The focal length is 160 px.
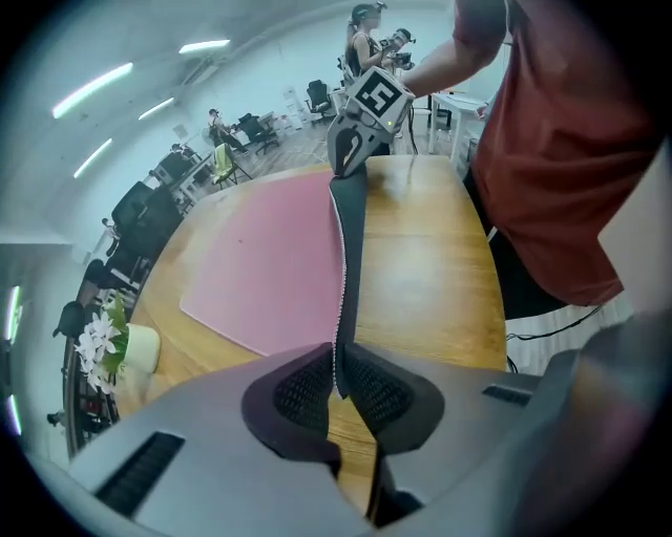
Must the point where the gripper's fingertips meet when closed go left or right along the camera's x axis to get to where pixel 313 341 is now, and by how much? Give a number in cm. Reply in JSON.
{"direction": "left", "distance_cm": 3.4}

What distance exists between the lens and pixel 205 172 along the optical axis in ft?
9.042

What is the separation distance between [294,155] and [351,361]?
3.151m

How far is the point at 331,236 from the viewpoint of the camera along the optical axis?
0.246m

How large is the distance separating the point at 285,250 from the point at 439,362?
0.854ft

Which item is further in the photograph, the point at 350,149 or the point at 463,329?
the point at 350,149

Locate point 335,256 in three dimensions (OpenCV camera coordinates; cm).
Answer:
(0.0, -1.1, 22.4)

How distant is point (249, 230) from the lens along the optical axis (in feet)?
1.033

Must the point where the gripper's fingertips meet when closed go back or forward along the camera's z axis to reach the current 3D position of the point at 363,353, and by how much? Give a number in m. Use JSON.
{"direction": "back", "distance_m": 0.022}

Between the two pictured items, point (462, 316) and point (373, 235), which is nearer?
point (462, 316)

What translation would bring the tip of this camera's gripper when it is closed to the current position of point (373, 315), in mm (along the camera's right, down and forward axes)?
(35, 5, 63)

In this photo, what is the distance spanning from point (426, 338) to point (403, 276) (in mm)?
77

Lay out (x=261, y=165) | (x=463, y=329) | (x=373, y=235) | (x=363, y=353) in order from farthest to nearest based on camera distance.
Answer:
(x=261, y=165)
(x=373, y=235)
(x=463, y=329)
(x=363, y=353)

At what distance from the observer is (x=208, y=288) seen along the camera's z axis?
26.0cm

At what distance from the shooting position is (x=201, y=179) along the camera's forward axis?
2786 millimetres

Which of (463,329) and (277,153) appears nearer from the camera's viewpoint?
(463,329)

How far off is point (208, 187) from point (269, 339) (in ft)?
13.403

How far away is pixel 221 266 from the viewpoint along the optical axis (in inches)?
11.05

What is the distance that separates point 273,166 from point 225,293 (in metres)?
2.949

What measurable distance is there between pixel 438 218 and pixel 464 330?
0.166 meters

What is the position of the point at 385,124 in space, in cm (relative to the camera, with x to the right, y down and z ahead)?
(8.1, -22.5, 19.7)

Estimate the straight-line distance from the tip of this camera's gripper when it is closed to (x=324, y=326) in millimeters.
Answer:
74

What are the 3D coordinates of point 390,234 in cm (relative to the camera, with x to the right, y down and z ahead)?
(8.0, -4.4, 22.3)

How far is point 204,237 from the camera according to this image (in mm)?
375

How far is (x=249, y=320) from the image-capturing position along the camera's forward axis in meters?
0.205

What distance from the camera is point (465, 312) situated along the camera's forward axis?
145 mm

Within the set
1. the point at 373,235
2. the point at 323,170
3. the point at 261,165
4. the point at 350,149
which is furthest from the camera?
the point at 261,165
